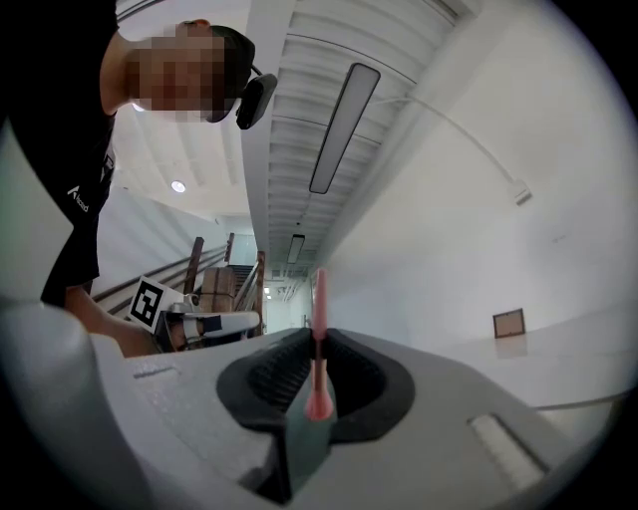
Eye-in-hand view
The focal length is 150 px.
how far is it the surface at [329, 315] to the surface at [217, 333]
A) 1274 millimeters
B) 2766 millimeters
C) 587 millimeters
B

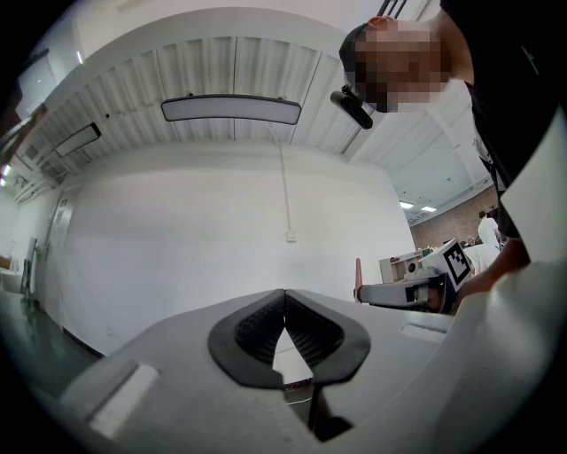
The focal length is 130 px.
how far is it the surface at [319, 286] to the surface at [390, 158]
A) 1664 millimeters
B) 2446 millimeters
B

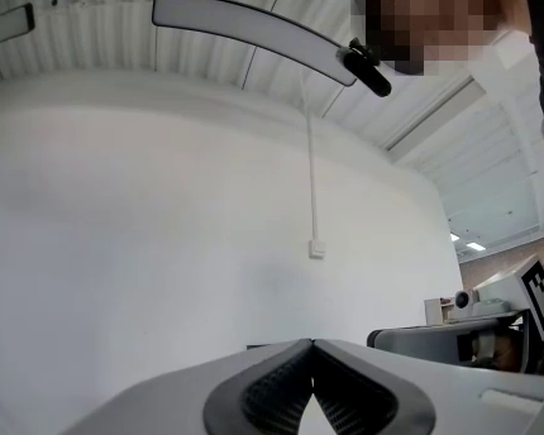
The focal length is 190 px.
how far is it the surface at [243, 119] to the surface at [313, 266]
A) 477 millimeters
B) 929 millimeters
B

